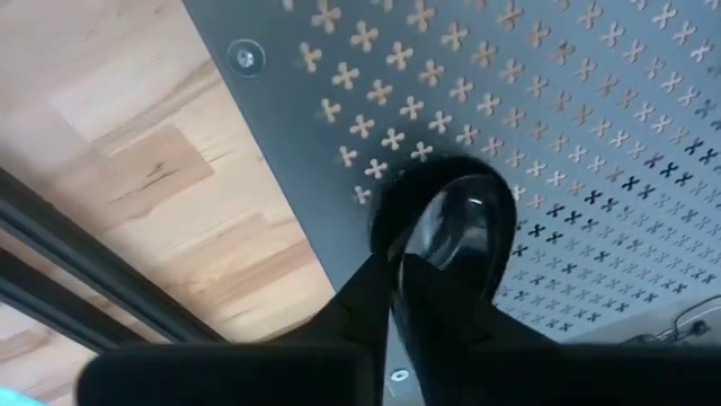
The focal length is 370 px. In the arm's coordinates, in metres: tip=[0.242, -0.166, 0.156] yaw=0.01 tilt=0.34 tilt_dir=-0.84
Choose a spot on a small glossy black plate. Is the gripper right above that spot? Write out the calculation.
Small glossy black plate: pixel (451, 227)
Spot straight below the gripper: (382, 230)
Gap right in the image ≈ 0.024 m
Gap up in the image ≈ -0.001 m
Image right, in the arm's axes = (cos(yaw), sin(yaw)) = (cos(0.01), sin(0.01)) = (1.000, 0.010)
Image up, in the arm's axes = (-sin(yaw), cos(yaw)) = (-0.010, 1.000)
Move = gap right * image right + gap up * image up = 0.024 * (1.000, 0.010) + (-0.001) * (-0.010, 1.000) = (0.024, -0.001) m
Target = tip + move = (0.242, -0.166) + (0.024, -0.001) = (0.266, -0.167) m
Distance to move = sqrt(0.024^2 + (-0.001)^2) = 0.024 m
Lined up (within 0.02 m)? 0.024 >= 0.02, so no
